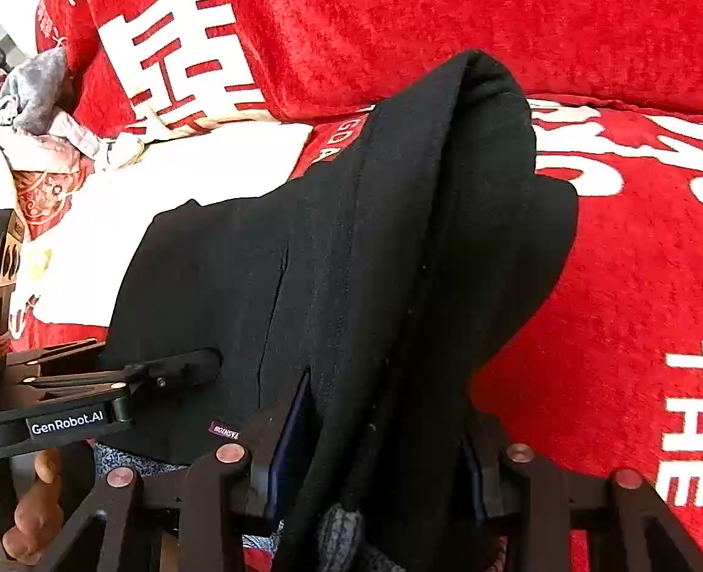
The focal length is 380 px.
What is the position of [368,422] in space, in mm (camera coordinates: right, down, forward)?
(4, 32, 85)

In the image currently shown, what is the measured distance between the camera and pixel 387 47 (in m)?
0.381

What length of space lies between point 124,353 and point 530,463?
224 millimetres

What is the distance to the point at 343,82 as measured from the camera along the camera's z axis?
1.476 ft

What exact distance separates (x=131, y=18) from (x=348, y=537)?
0.751 metres

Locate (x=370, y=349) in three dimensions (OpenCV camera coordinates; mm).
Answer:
(4, 14, 84)

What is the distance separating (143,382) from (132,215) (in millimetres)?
459

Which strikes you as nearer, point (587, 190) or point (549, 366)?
point (549, 366)

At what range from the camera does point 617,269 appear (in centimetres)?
22.1

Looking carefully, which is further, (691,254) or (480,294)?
(691,254)

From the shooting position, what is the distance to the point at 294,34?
42.8 cm

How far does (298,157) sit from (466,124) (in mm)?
407

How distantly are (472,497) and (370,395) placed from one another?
0.033 m

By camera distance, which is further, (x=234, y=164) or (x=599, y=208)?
(x=234, y=164)

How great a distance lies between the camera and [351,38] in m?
0.387

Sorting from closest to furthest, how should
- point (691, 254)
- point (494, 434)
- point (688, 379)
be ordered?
point (494, 434) < point (688, 379) < point (691, 254)

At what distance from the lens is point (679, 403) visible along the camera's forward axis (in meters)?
0.156

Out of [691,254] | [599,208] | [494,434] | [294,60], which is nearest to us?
[494,434]

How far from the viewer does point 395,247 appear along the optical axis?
84mm

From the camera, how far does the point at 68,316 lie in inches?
17.88

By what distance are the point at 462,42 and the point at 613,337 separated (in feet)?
1.100

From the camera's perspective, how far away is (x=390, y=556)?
0.077 m

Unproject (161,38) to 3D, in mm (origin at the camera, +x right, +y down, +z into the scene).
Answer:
(-326, -411, 476)
